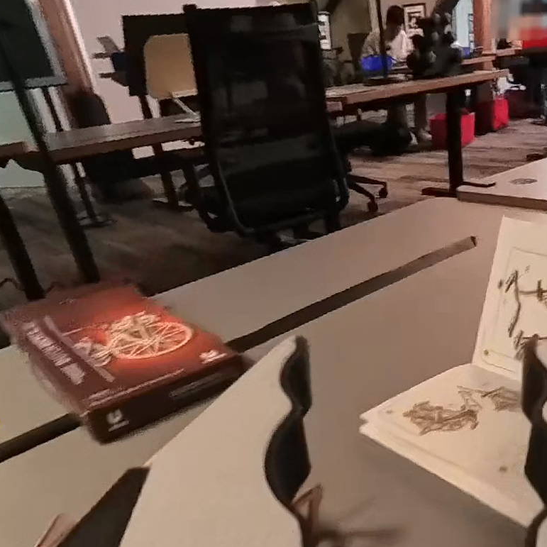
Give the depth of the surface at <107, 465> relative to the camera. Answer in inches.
12.4 in
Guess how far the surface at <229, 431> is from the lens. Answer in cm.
10.1 cm
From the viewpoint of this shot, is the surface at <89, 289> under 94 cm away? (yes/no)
yes
